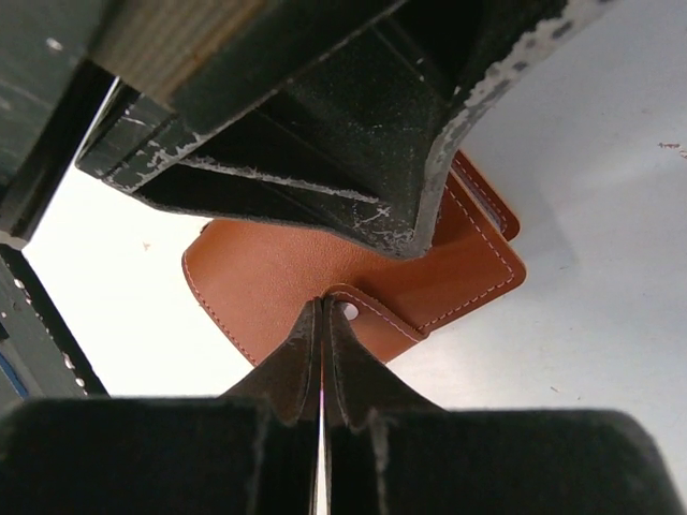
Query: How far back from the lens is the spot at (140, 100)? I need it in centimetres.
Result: 5.9 centimetres.
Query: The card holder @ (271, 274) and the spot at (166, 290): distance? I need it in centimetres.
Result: 8.2 centimetres.
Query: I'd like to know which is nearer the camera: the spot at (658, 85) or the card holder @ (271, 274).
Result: The spot at (658, 85).
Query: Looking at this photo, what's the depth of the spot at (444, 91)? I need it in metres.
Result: 0.063 metres.
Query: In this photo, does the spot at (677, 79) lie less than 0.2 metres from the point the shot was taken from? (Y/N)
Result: Y.
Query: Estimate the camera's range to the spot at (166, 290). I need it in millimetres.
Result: 215 millimetres.
